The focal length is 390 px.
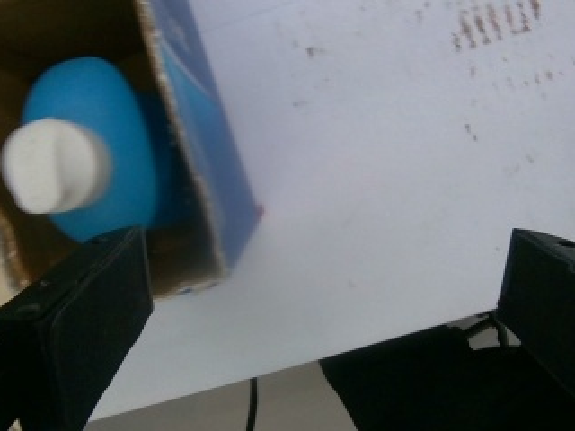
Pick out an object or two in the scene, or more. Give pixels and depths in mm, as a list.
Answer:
- blue bottle (96, 142): 145 mm

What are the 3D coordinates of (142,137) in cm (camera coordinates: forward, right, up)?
(16.9, -6.3, 3.4)

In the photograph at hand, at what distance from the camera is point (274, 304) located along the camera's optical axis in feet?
1.15

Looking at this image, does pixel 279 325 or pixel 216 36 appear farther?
pixel 279 325

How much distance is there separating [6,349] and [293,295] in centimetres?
29.7

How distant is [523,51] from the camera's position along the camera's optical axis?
12.41 inches

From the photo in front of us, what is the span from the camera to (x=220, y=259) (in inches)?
6.71

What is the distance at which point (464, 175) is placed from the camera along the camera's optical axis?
332 mm

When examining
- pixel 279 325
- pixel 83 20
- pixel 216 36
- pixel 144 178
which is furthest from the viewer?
pixel 279 325

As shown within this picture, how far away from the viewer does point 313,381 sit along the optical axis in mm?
1077

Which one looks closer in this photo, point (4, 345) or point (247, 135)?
point (4, 345)

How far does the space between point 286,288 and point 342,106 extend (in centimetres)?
16.3

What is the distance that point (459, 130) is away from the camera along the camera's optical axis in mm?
325

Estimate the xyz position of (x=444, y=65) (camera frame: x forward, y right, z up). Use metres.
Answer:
(0.317, 0.127, 0.122)

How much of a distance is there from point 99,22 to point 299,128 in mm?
160

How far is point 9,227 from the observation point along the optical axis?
6.88 inches

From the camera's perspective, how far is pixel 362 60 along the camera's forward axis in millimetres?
316

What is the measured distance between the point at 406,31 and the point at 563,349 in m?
0.30
